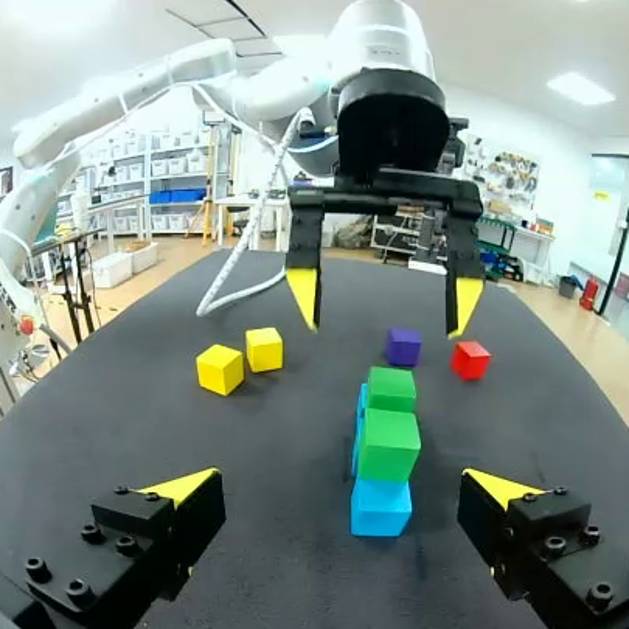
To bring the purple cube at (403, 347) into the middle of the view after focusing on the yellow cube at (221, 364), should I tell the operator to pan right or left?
right
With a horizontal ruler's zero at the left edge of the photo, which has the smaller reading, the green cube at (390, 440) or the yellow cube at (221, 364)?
the yellow cube
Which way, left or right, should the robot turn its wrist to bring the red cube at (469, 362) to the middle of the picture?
right
